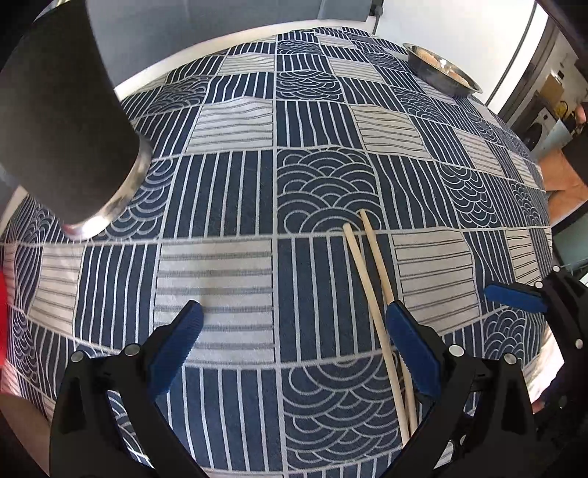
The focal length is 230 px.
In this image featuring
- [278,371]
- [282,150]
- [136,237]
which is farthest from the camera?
[282,150]

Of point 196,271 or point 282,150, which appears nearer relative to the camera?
point 196,271

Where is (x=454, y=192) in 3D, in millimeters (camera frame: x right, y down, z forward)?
(148, -43, 165)

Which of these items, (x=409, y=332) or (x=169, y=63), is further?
(x=169, y=63)

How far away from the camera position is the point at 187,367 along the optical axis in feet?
0.328

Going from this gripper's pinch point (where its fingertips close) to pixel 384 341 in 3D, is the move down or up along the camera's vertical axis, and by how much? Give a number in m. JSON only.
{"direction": "down", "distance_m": 0.024}

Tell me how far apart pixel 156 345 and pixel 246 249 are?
0.250 ft

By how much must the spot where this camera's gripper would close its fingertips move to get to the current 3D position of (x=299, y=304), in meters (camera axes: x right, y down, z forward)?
(0.004, 0.001, -0.011)

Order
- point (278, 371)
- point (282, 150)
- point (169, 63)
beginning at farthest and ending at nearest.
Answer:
point (169, 63), point (282, 150), point (278, 371)

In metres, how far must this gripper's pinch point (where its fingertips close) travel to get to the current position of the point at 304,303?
0.012

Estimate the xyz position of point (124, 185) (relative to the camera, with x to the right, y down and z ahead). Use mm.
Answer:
(-129, -41, 134)

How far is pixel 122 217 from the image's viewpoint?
133mm

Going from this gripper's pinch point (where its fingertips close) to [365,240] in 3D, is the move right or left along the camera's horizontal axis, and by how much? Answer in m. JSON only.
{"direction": "right", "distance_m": 0.046}

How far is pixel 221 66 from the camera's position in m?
0.228

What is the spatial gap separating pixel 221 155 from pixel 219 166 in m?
0.011

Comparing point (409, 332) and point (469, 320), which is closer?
point (409, 332)

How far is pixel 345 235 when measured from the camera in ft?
0.451

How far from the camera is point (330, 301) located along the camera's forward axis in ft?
0.399

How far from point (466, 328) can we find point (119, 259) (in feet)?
0.810

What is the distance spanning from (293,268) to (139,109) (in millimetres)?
255

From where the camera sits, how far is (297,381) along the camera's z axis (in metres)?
0.103

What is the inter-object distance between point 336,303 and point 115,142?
0.184 m

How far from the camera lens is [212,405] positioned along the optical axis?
0.303 feet

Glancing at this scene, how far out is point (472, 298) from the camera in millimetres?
126

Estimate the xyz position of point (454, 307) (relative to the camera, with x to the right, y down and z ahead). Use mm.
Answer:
(112, 47, 123)

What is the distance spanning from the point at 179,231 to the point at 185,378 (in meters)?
0.090

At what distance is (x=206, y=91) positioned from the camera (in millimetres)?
198
